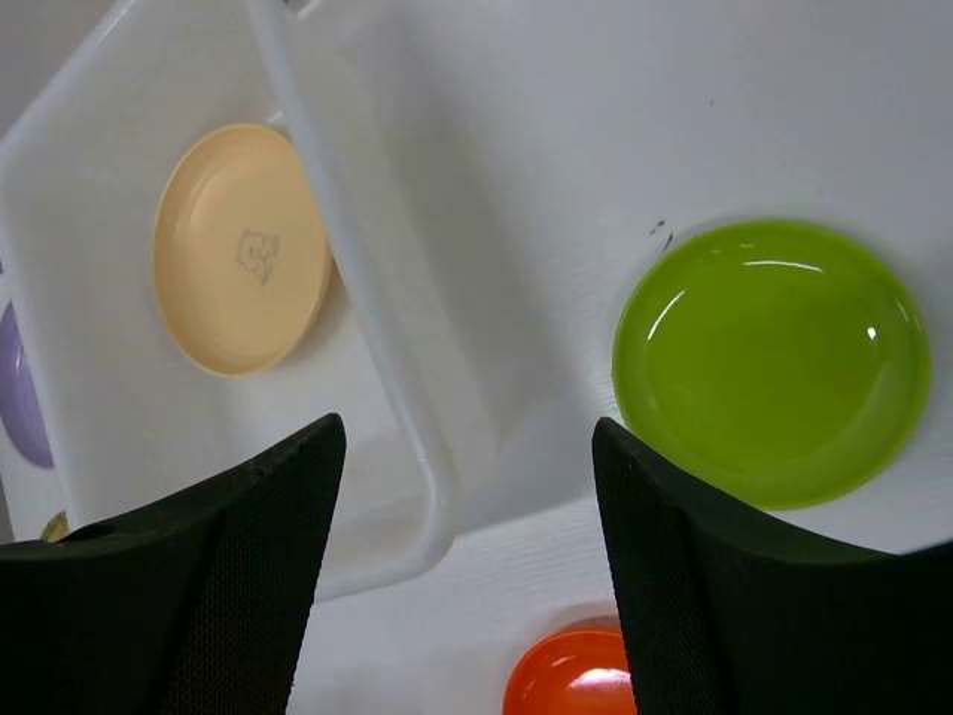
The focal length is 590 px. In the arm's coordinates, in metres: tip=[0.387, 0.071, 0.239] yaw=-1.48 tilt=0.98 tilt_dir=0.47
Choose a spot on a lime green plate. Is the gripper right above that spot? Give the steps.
Lime green plate: at (772, 358)
Where the gripper would land: (660, 389)
Offset right in the picture ≈ 0.058 m
Offset up in the picture ≈ 0.018 m
Picture right, in the arm's axes = (cos(yaw), sin(yaw)) = (cos(-1.48), sin(-1.48)) = (0.091, -0.996)
Picture up, in the arm's axes = (-sin(yaw), cos(yaw)) = (0.996, 0.091)
Move = offset right * picture right + offset up * picture up = 0.058 * (0.091, -0.996) + 0.018 * (0.996, 0.091) = (0.023, -0.056) m
Target = tip + move = (0.387, 0.071) + (0.023, -0.056) = (0.410, 0.015) m
Distance to move = sqrt(0.023^2 + (-0.056)^2) = 0.061 m
Lined up (within 0.02 m)? 0.061 >= 0.02, so no
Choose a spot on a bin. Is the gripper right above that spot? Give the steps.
Bin: at (373, 328)
Where the gripper would land: (660, 389)
Offset right in the picture ≈ -0.110 m
Offset up in the picture ≈ 0.032 m
Picture right, in the arm's axes = (cos(yaw), sin(yaw)) = (cos(-1.48), sin(-1.48)) = (0.091, -0.996)
Picture up, in the arm's axes = (-sin(yaw), cos(yaw)) = (0.996, 0.091)
Move = offset right * picture right + offset up * picture up = -0.110 * (0.091, -0.996) + 0.032 * (0.996, 0.091) = (0.022, 0.112) m
Target = tip + move = (0.387, 0.071) + (0.022, 0.112) = (0.409, 0.183) m
Distance to move = sqrt(0.022^2 + 0.112^2) = 0.114 m
Lined up (within 0.02 m)? 0.114 >= 0.02, so no
